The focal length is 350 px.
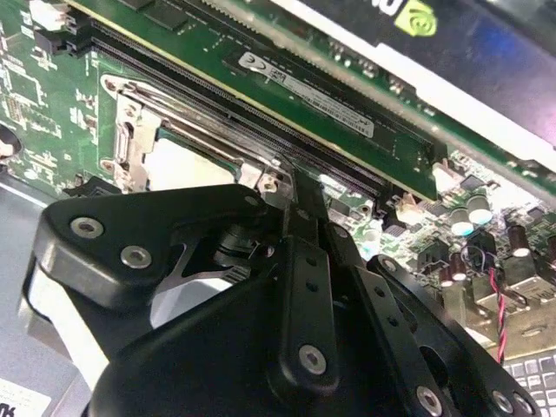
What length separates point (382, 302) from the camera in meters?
0.089

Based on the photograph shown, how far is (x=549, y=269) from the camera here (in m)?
0.146

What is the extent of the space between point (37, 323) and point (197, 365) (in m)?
0.046

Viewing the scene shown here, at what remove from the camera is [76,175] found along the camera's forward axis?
0.209m

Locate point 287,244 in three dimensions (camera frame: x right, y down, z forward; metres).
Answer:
(0.003, 0.011, 0.096)

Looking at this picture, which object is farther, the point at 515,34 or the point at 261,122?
the point at 261,122

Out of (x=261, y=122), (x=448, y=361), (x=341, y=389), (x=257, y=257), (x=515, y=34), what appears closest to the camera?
(x=515, y=34)

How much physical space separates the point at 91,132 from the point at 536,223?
8.36 inches

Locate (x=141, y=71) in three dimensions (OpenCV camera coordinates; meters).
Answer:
(-0.055, -0.055, 0.139)

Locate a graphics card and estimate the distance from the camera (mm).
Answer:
[451,53], 42 mm

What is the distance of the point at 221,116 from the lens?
0.143m

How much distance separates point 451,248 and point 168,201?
0.135 metres

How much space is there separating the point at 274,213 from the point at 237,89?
0.047m

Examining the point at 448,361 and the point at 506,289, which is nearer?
the point at 448,361

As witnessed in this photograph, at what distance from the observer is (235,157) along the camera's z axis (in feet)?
0.510

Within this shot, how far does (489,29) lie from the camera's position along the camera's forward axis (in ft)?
0.131

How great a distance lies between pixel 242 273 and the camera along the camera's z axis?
0.383ft

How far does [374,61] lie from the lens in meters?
0.045
